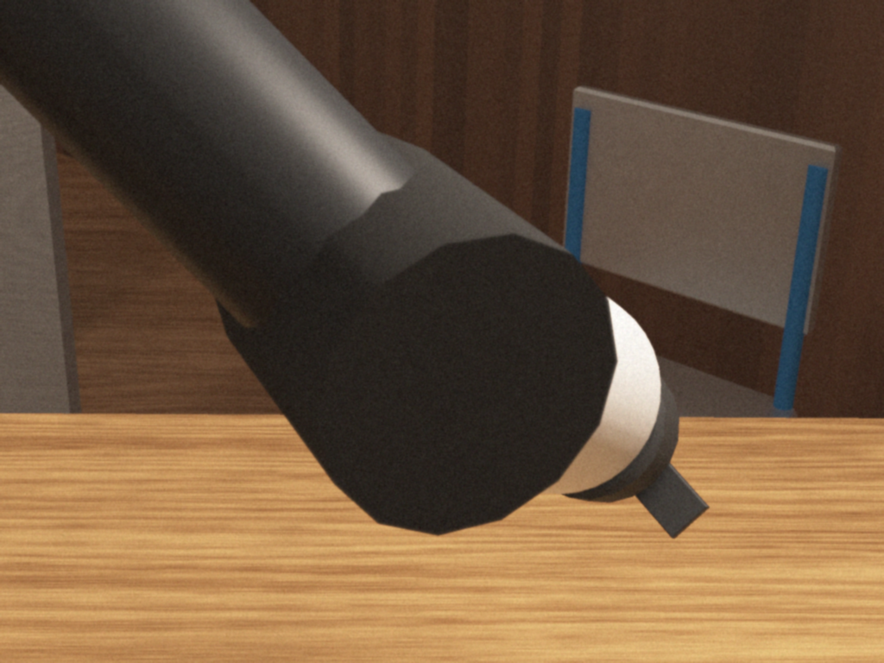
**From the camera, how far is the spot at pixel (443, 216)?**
31 centimetres

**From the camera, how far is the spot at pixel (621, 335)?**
42 centimetres

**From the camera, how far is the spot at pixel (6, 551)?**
83 centimetres

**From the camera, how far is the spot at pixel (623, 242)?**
205 centimetres

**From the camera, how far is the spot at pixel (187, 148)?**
31 centimetres

